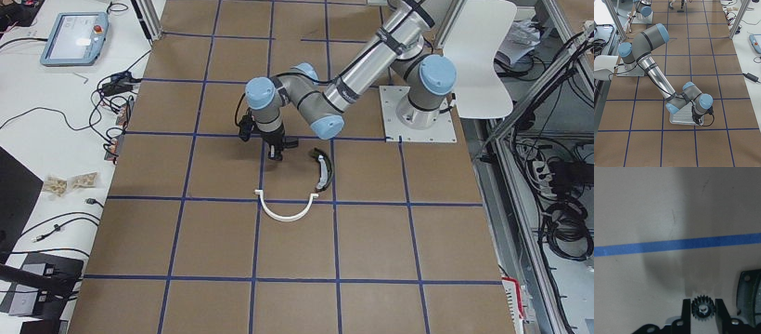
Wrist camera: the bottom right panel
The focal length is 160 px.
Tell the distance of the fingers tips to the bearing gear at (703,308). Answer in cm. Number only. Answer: 1.0
